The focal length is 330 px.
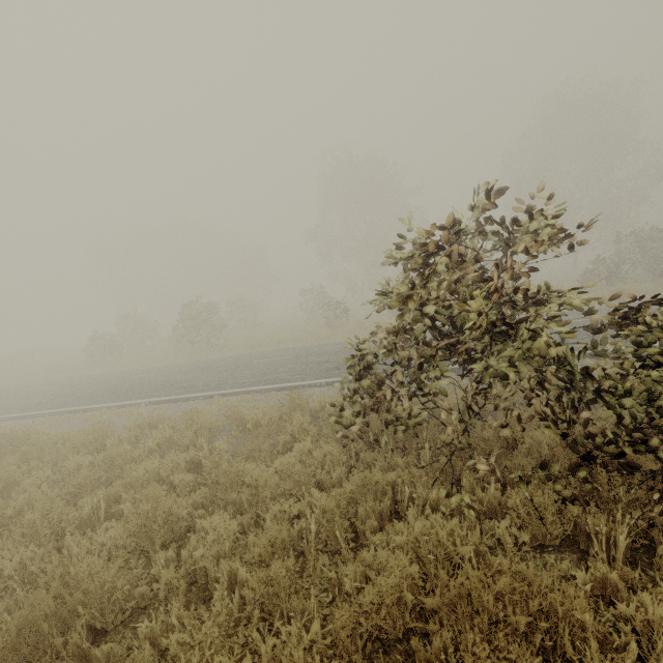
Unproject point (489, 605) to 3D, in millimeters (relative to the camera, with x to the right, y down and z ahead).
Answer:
(1108, 1921, 2324)

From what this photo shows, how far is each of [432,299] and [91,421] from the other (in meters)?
10.6

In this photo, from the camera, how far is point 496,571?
3109 mm

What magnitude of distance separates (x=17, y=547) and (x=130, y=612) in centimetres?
224

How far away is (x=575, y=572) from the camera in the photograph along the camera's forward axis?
2.83 metres

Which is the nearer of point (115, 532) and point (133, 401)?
point (115, 532)

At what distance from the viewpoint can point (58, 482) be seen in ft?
20.4

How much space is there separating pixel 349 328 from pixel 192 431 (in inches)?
561

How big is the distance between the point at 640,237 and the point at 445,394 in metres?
26.4

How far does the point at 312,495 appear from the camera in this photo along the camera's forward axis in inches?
177

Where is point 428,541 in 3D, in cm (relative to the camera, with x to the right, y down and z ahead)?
(90, 196, 309)

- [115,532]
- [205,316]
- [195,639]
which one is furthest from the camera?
[205,316]

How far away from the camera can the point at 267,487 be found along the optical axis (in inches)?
157

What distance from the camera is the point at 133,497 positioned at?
5086 millimetres

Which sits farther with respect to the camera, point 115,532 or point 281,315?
point 281,315

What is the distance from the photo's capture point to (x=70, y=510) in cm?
485

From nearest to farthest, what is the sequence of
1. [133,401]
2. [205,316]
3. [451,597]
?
1. [451,597]
2. [133,401]
3. [205,316]

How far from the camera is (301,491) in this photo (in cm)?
470

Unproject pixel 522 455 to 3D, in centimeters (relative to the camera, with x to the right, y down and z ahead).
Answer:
(247, 160, 428)

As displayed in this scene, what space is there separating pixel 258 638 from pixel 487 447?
11.1ft

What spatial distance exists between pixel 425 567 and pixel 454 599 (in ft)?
3.09

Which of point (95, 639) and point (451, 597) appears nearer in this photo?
point (451, 597)
